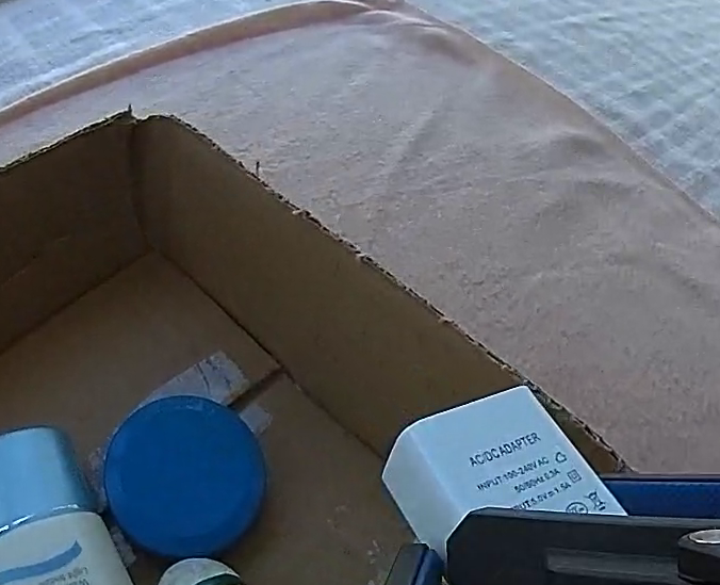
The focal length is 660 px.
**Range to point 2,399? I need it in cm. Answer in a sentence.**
The depth of point 2,399 is 21 cm.

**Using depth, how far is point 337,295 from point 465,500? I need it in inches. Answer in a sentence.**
The real-world distance between point 337,295 and point 465,500 is approximately 4 in.

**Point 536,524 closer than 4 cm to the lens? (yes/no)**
no

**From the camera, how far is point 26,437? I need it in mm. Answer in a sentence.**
The camera sees point 26,437 at a depth of 168 mm.

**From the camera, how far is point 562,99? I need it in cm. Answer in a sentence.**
The camera sees point 562,99 at a depth of 38 cm.

